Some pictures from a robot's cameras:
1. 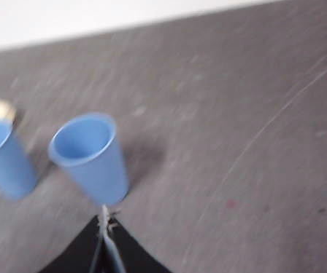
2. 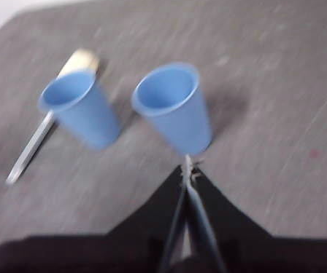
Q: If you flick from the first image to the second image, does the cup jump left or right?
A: right
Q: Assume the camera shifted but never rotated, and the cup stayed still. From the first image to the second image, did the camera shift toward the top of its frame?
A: no
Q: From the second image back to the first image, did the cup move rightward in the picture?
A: no
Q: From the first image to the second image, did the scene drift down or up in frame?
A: up
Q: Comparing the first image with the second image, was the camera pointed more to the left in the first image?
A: no
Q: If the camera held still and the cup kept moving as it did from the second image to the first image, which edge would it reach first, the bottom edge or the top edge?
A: the bottom edge
